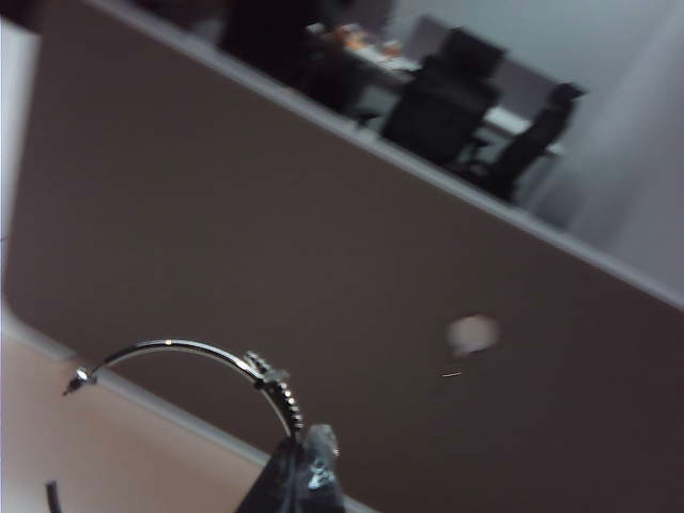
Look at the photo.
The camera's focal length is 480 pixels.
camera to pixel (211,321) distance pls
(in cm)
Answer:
Pixel (211,321) sits 43.4 centimetres from the camera.
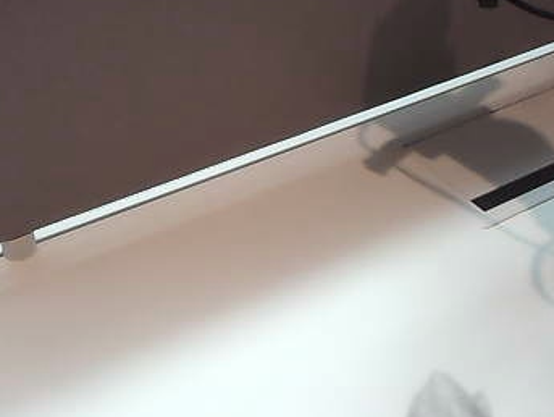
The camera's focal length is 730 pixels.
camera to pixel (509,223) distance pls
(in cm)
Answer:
Pixel (509,223) sits 56.2 centimetres from the camera.
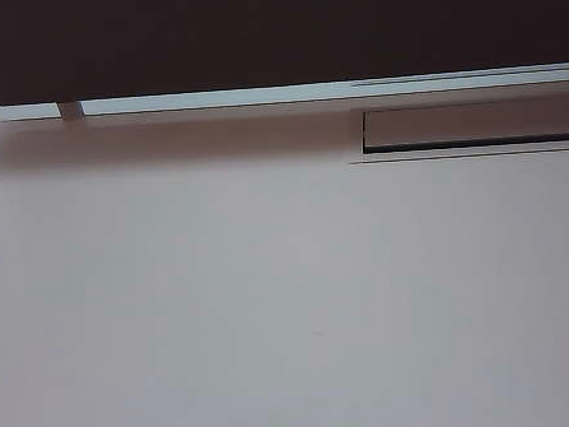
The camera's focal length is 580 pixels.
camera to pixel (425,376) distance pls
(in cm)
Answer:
Pixel (425,376) sits 27.6 centimetres from the camera.
